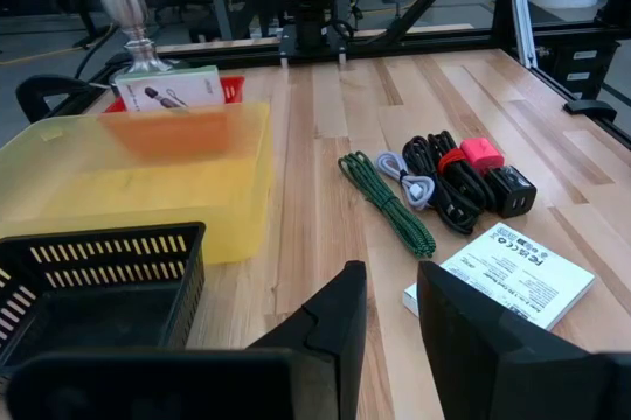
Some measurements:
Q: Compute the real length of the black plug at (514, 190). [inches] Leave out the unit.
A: 1.8
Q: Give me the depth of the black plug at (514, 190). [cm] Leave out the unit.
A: 33.5
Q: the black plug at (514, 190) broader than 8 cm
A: No.
